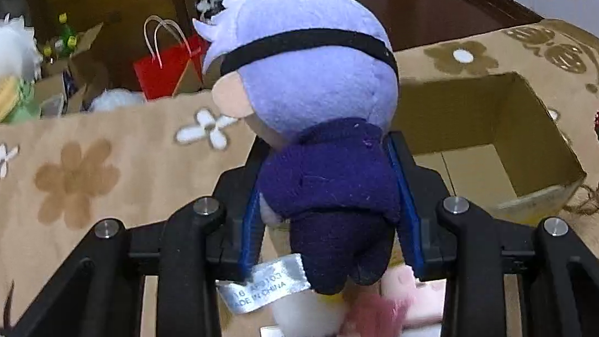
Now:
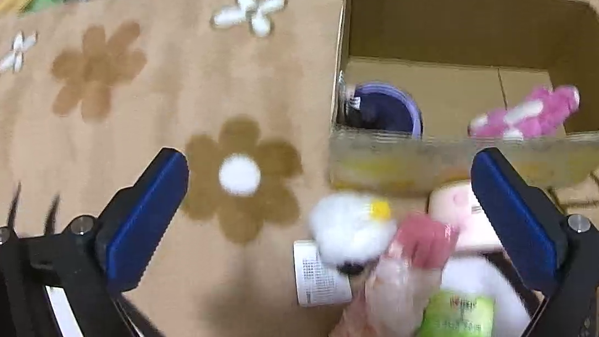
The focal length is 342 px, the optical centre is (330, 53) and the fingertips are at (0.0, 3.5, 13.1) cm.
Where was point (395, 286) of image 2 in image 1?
out of view
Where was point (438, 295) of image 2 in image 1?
out of view
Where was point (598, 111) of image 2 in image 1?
[539, 174]
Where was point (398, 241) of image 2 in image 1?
[351, 318]
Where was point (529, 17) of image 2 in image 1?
[462, 98]
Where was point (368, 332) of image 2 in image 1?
out of view
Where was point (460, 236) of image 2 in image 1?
[408, 309]
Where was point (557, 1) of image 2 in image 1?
[485, 79]
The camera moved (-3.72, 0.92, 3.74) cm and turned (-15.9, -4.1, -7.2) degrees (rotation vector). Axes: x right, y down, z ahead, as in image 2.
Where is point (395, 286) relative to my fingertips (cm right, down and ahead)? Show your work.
Same point in image 1: out of view, so can't triangulate
Estimated depth ≈ 18.1 cm
Right of the camera ≈ 4.2 cm
Down from the camera ≈ 15.1 cm
Offset = (right, down, depth) − fingertips = (4.2, 15.1, 18.1) − (0.0, 3.5, 13.1) = (4.2, 11.6, 5.0) cm
Is that point where the fingertips would close? no
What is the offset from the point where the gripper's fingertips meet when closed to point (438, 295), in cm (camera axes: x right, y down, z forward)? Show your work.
Same point in image 1: out of view, so can't triangulate
Estimated depth ≈ 18.6 cm
Right of the camera ≈ 7.6 cm
Down from the camera ≈ 17.0 cm
Offset = (right, down, depth) − fingertips = (7.6, 17.0, 18.6) − (0.0, 3.5, 13.1) = (7.6, 13.5, 5.5) cm
Is that point where the fingertips would close? no
